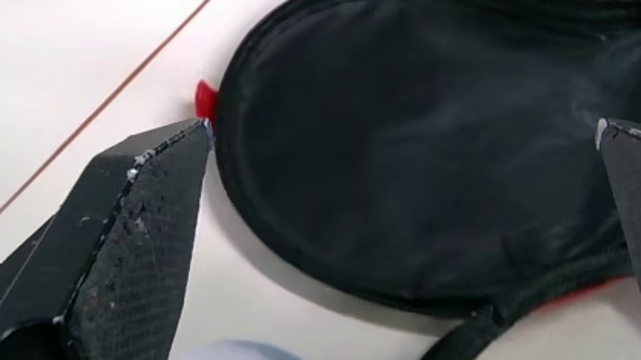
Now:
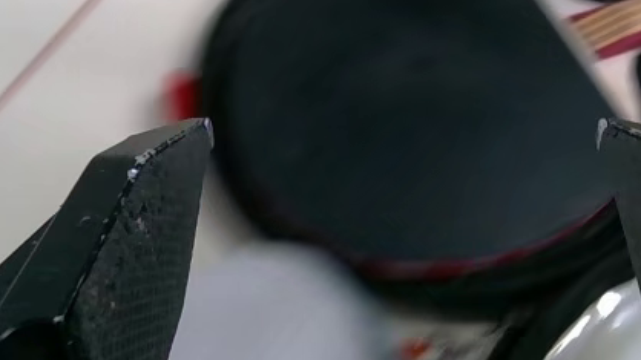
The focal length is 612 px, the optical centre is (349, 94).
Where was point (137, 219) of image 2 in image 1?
on the gripper
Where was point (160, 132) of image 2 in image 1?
on the gripper
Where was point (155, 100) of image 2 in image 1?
hidden
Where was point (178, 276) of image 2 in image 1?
on the gripper
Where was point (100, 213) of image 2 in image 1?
on the gripper
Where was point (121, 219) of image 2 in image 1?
on the gripper
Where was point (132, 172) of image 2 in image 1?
on the gripper
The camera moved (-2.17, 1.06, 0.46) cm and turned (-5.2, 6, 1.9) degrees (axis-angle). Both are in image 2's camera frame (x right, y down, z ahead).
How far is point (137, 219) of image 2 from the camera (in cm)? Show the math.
Same point in image 1: it moves with the camera, so can't triangulate
Depth by eye ≈ 7.2 cm
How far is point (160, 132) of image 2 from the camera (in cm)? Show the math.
Same point in image 1: it moves with the camera, so can't triangulate
Depth by eye ≈ 9.1 cm
